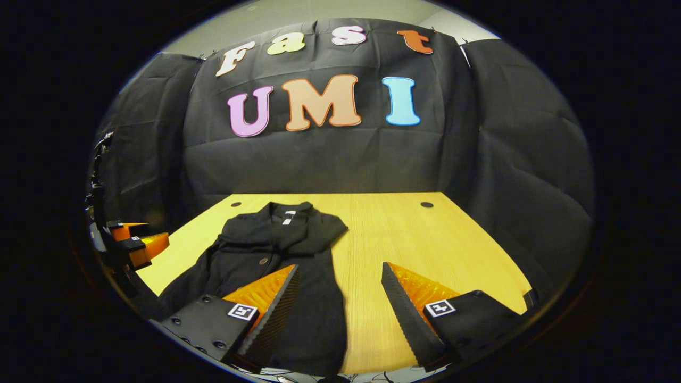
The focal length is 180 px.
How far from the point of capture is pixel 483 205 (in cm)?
72.4

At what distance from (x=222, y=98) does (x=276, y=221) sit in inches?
35.49

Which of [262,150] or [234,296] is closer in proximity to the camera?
[234,296]

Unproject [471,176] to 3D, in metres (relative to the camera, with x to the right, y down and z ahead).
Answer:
(0.745, -0.201, 0.749)

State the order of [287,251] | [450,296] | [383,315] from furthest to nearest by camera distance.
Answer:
[287,251], [383,315], [450,296]

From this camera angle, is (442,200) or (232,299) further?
(442,200)

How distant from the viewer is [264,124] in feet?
2.420

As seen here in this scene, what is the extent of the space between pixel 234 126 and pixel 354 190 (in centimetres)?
77.3

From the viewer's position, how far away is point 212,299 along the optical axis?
67mm

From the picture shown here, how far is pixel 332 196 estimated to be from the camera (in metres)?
0.814

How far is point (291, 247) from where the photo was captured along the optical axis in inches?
16.43

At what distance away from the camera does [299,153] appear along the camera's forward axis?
0.800 meters

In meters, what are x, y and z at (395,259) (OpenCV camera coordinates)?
(0.137, 0.137, 0.380)

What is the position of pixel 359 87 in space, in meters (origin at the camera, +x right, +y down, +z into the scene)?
(0.103, -0.628, 0.619)

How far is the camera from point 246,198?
845 mm

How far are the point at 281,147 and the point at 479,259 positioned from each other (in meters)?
0.937

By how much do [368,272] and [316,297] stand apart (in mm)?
129

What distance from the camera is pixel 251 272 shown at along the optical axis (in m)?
0.309

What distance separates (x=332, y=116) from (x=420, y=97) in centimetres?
44.2

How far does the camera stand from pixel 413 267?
1.130ft

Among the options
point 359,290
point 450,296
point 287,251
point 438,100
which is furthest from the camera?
point 438,100

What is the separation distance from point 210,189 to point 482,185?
1648 mm

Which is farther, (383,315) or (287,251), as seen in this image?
(287,251)
